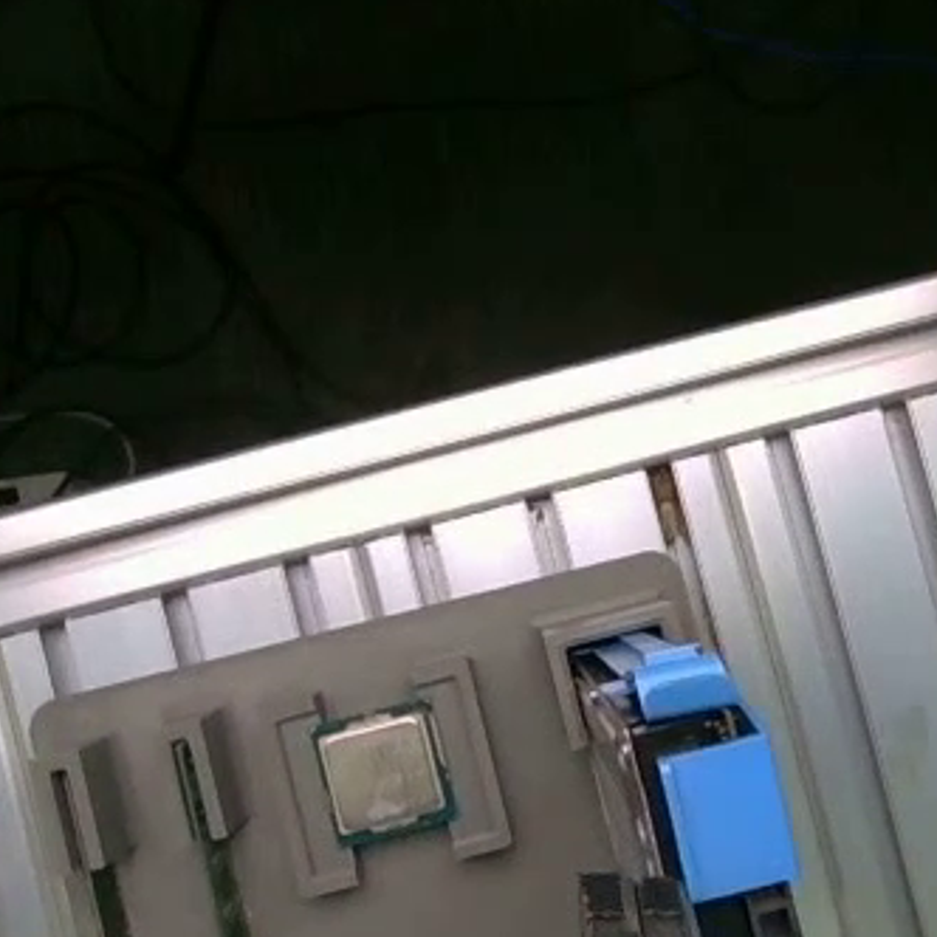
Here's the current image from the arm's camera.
Operator: Tell me how wide the processor chip is. Use centimeters.
Robot: Roughly 3.5 centimeters.
Operator: distance from camera to the disk? Use centimeters.
Robot: Roughly 19.7 centimeters.
Operator: How long would a straight line from the green memory stick near (235, 935) to the processor chip near (385, 777) be? Use centimeters.
Robot: Roughly 6.3 centimeters.
Operator: What's the depth of the green memory stick in this frame? Use centimeters.
Robot: Roughly 32.5 centimeters.
